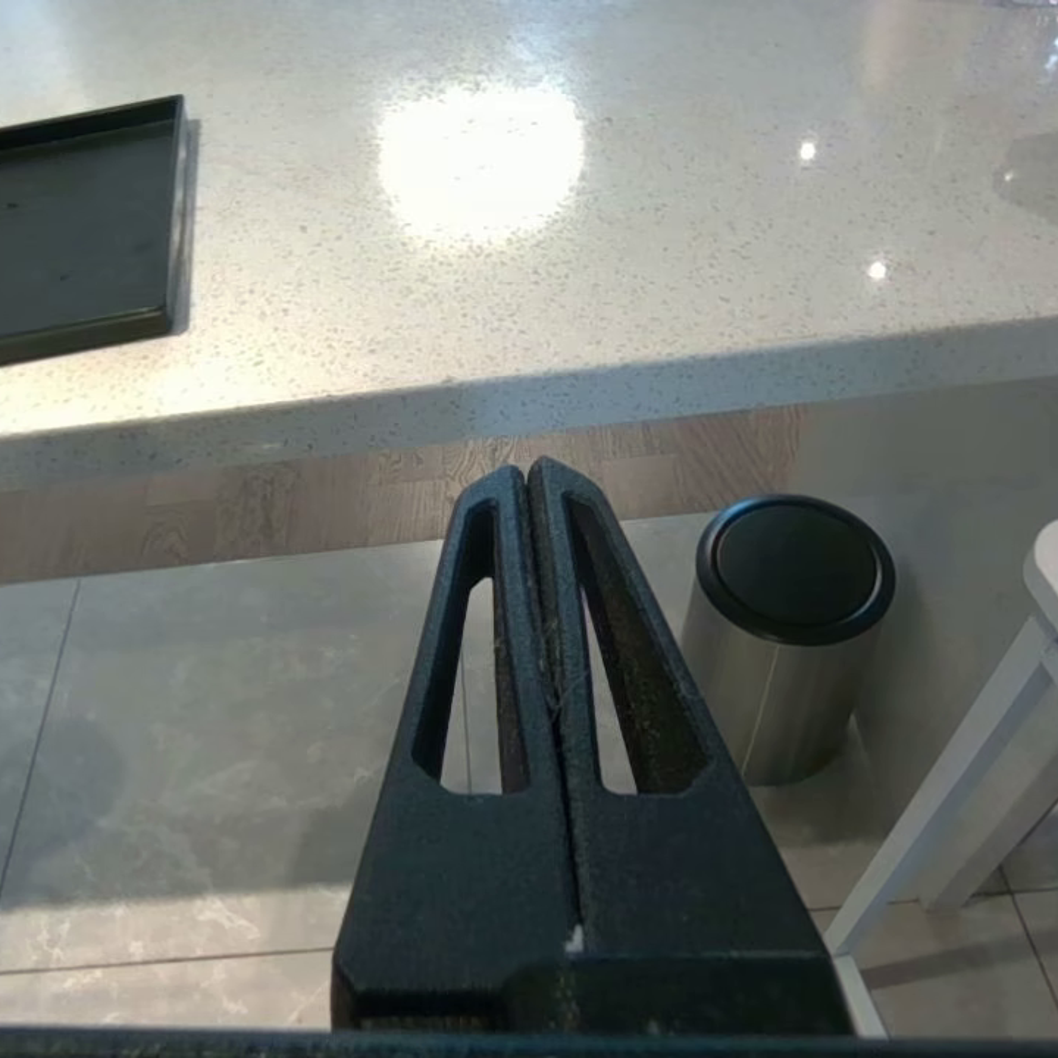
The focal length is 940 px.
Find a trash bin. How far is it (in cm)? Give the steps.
Pixel: (791, 597)
Edge pixels: (687, 609), (863, 668)
Span in the image = √((863 - 687)² + (668 - 609)²) = 186 px
True span ≈ 18.3 cm
Distance = focal length × true span / span in the image = 940 × 18.3 / 186 = 92.5 cm
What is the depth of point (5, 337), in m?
0.46
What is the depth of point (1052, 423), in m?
0.69
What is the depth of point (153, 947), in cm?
105.8
